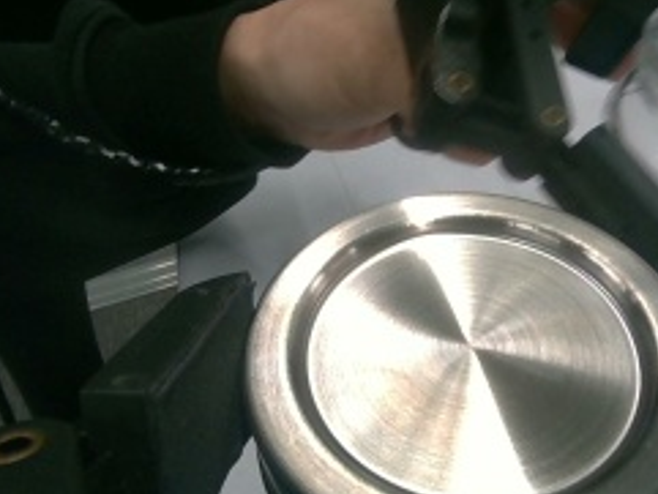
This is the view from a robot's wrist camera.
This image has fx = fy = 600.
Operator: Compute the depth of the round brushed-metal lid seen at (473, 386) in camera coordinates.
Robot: The round brushed-metal lid seen at (473, 386) lies at roughly 78 mm from the camera.
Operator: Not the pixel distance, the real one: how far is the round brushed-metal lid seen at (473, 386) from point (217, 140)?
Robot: The segment joining the round brushed-metal lid seen at (473, 386) and point (217, 140) has a length of 190 mm.
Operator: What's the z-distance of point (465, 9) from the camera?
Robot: The distance between the lens and point (465, 9) is 128 mm.
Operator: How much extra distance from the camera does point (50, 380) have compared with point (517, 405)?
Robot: The range offset of point (50, 380) beyond point (517, 405) is 418 mm.
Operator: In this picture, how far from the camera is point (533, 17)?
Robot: Measured from the camera, point (533, 17) is 138 mm away.
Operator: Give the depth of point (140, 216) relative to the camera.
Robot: Point (140, 216) appears at a camera distance of 285 mm.
